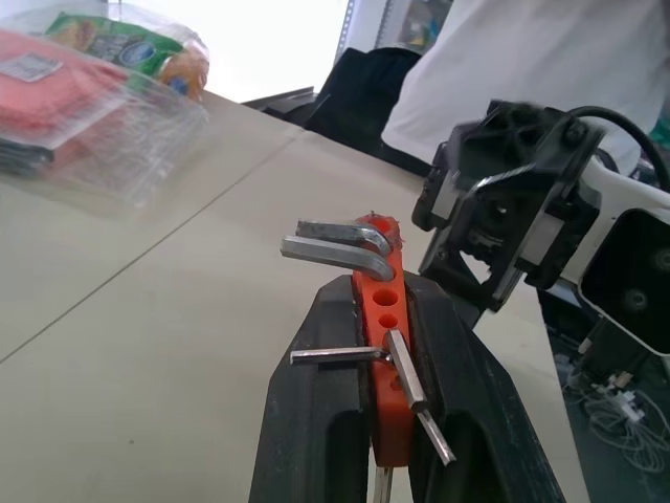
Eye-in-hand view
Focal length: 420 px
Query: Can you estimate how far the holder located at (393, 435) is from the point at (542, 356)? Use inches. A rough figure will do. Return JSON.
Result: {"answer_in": 16}
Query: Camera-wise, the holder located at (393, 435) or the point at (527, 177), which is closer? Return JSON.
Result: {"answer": "holder located at (393, 435)"}
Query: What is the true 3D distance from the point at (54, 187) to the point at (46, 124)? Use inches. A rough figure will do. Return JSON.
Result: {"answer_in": 2}
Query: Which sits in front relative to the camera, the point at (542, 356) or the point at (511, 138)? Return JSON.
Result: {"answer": "point at (511, 138)"}
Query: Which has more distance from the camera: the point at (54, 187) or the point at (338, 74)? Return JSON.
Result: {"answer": "point at (338, 74)"}
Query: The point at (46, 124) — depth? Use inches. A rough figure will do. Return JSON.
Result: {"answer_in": 15}
